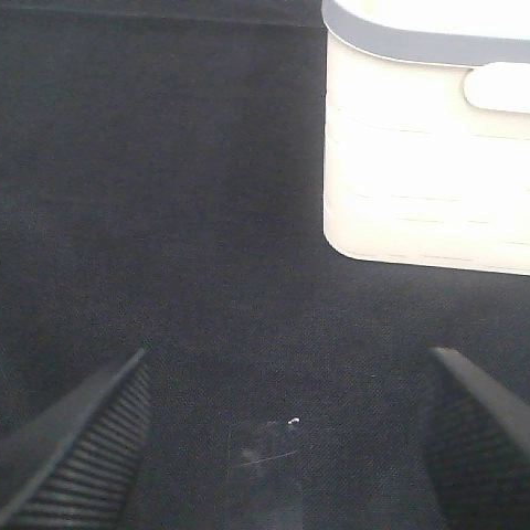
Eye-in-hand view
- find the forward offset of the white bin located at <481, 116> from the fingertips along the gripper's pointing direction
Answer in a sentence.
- Along the gripper's pointing direction, the white bin located at <481, 116> lies ahead of the fingertips by 21.3 cm.
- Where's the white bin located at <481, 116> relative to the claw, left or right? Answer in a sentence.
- Relative to the end effector, the white bin located at <481, 116> falls on the right.
